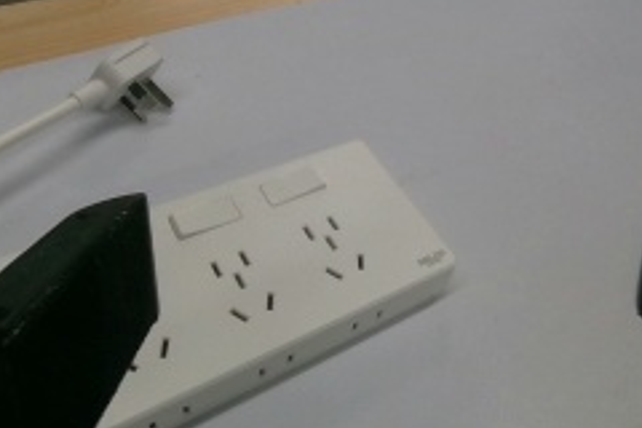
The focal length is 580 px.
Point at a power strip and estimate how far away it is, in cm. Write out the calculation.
Position in the image: (303, 255)
Endpoints: (178, 201), (269, 382)
Apparent size = sqrt((269 - 178)^2 + (382 - 201)^2) = 203 px
Actual size: about 8.9 cm
Depth = focal length * actual size / apparent size = 580 * 8.9 / 203 = 25.4 cm
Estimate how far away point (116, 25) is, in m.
0.408
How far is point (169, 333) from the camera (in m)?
0.221
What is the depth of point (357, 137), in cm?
34.0
